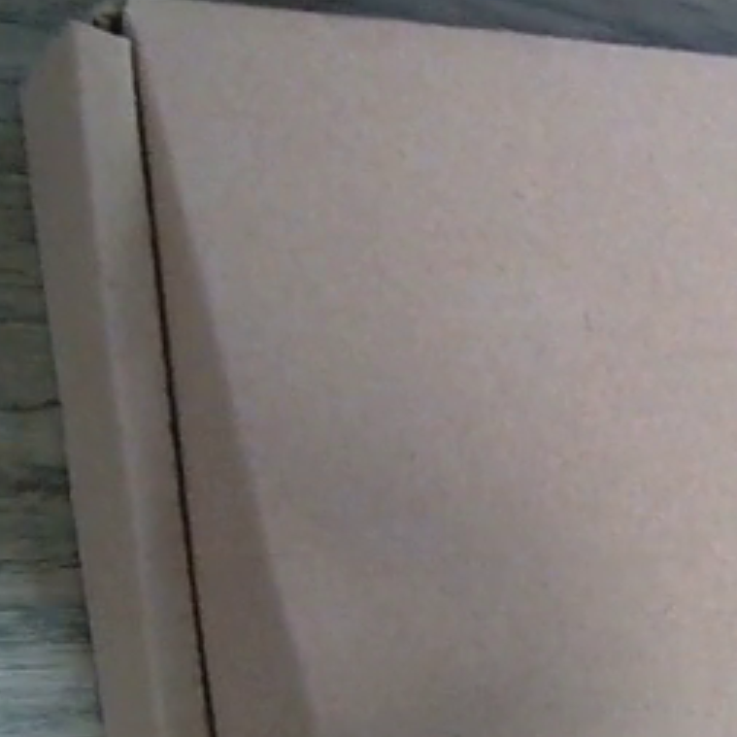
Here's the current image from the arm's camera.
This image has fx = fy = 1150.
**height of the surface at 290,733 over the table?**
~4.9 centimeters

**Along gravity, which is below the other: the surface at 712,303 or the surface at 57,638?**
The surface at 57,638

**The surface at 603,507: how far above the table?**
~4.8 centimeters

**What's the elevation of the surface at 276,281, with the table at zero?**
~3.6 centimeters

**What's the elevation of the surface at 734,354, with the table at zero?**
~4.3 centimeters

